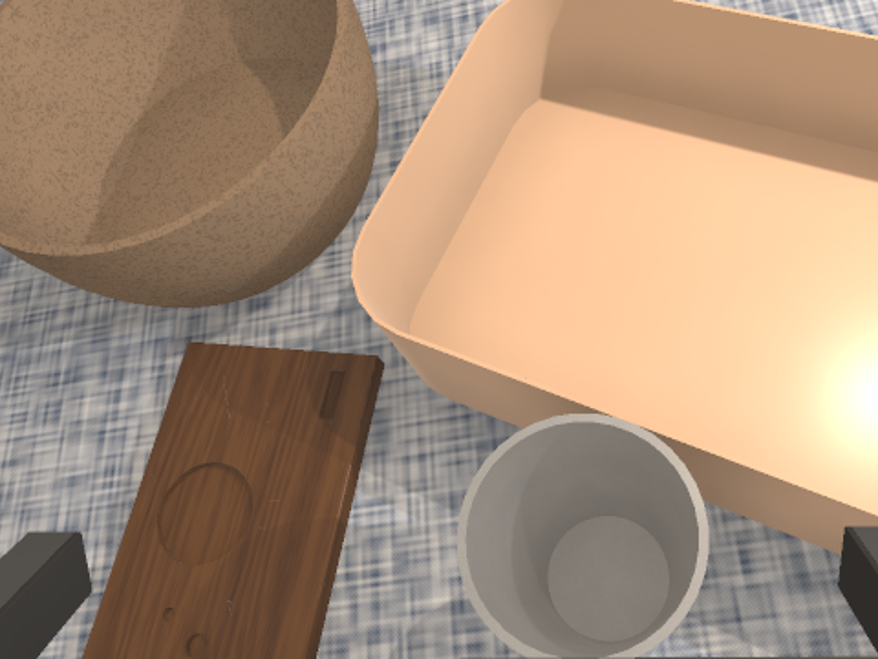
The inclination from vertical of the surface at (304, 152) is 1°.
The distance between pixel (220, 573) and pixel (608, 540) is 168 millimeters.
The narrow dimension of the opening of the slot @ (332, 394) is 8 millimeters.
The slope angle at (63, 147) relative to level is 71°.
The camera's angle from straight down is 30°.
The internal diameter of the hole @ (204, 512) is 46 millimeters.
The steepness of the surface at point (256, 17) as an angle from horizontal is 70°.
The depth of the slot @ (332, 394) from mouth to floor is 4 millimeters.
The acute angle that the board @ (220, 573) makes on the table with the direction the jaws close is 81°.
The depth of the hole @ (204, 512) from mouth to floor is 4 millimeters.
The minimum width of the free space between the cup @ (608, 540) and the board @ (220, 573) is 88 millimeters.
